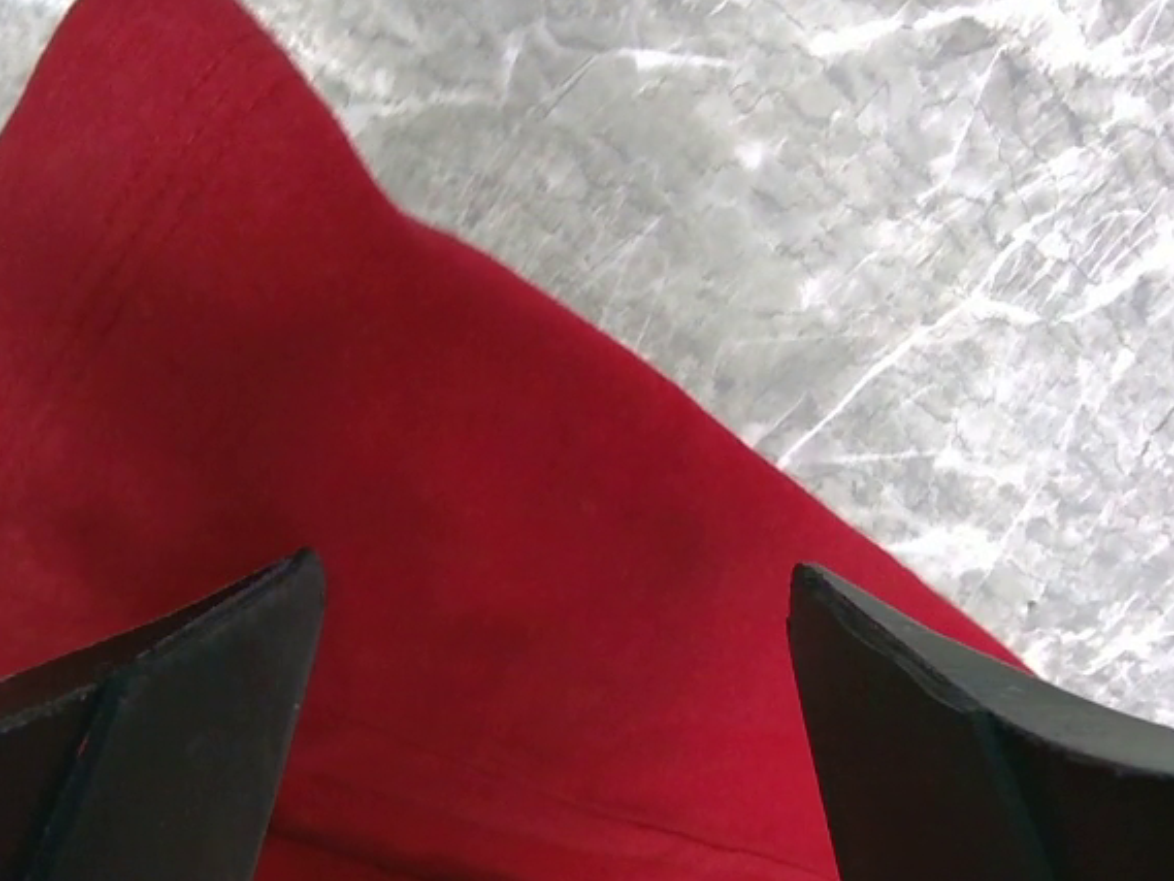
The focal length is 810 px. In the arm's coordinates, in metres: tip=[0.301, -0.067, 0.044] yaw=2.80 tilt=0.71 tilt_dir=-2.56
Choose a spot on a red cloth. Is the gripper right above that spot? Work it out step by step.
Red cloth: pixel (209, 362)
Spot straight below the gripper: (500, 527)
Gap right in the picture: about -0.051 m
Gap up in the picture: about 0.039 m
Picture right, in the arm's axes = (cos(yaw), sin(yaw)) = (cos(2.80), sin(2.80)) = (-0.942, 0.335)
Picture up, in the arm's axes = (-sin(yaw), cos(yaw)) = (-0.335, -0.942)
Move = gap right * picture right + gap up * picture up = -0.051 * (-0.942, 0.335) + 0.039 * (-0.335, -0.942) = (0.035, -0.054) m
Goal = tip + move = (0.301, -0.067) + (0.035, -0.054) = (0.336, -0.121) m
Length of the move = sqrt(0.035^2 + (-0.054)^2) = 0.064 m
Lined up (within 0.02 m)? 0.064 >= 0.02, so no
